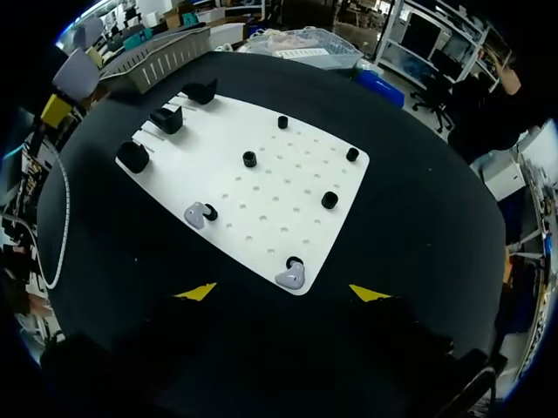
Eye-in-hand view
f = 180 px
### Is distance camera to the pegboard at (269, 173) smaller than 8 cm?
No.

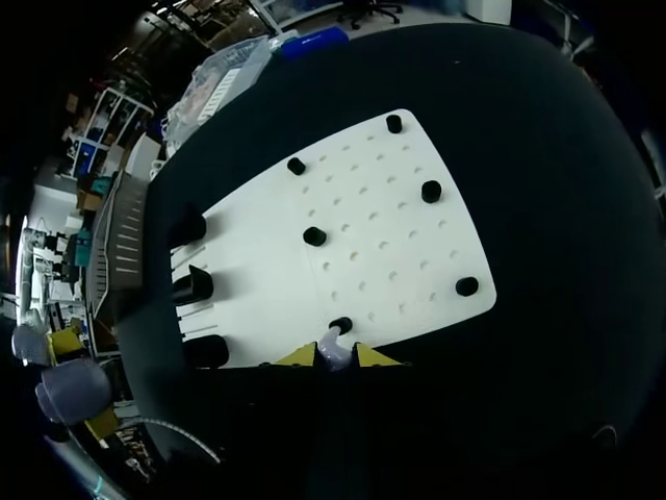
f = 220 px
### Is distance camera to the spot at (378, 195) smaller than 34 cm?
Yes.

